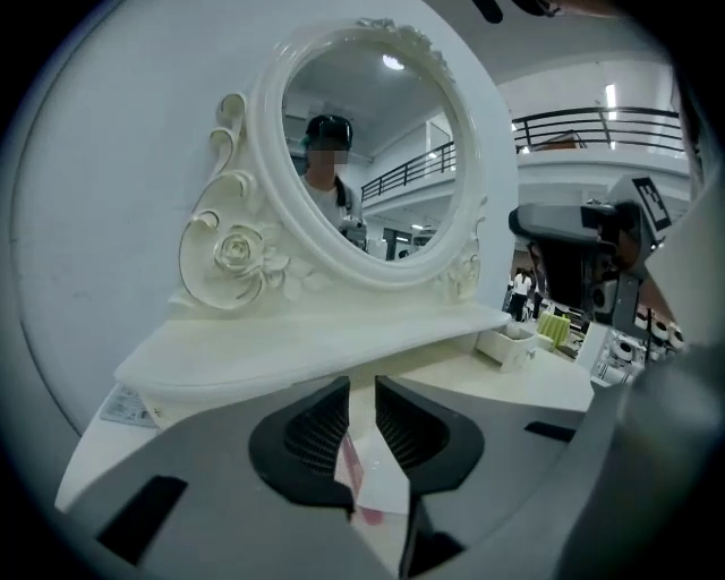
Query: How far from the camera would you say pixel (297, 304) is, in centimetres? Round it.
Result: 25
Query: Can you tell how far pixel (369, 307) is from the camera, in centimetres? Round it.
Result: 31
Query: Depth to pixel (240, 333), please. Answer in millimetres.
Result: 179
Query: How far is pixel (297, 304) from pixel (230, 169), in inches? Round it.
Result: 8
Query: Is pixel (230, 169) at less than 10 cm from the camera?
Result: no
